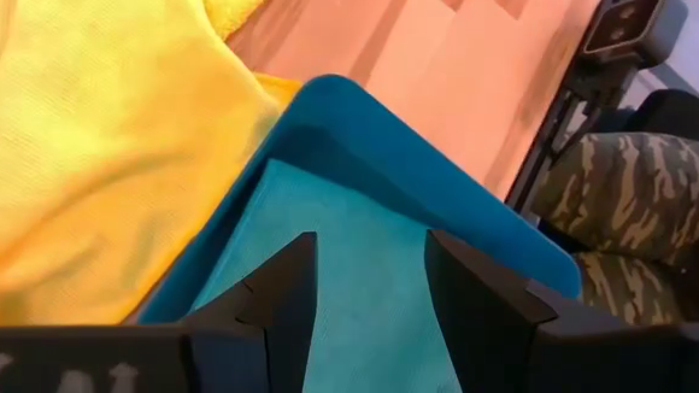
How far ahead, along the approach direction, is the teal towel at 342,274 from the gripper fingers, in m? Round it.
0.11

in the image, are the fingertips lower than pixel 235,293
No.

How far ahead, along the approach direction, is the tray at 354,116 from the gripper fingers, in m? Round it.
0.10

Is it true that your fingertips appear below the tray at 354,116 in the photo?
Yes.

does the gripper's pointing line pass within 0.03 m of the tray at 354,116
Yes.

